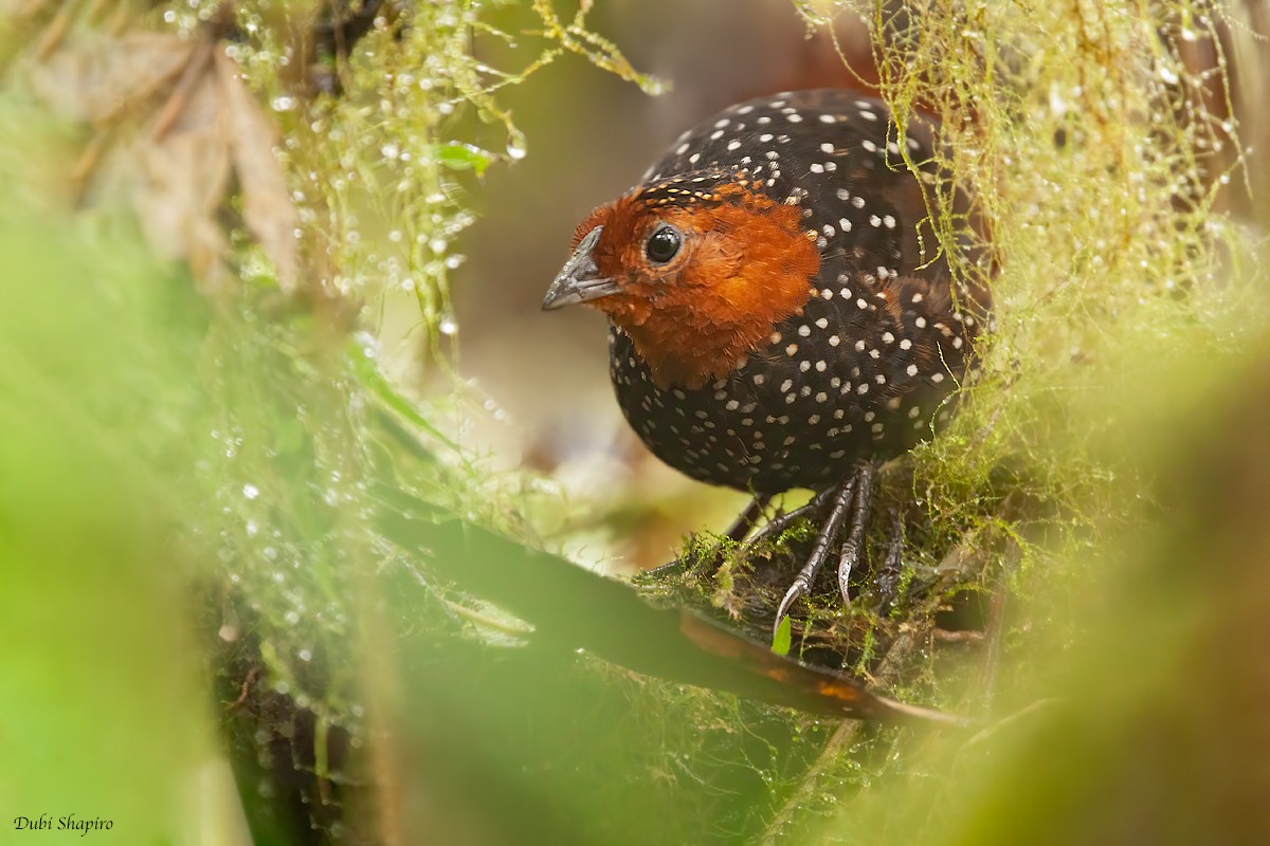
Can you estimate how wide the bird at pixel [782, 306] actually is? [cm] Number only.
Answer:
8.9
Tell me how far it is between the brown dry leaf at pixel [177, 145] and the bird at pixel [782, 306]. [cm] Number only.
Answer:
11.7
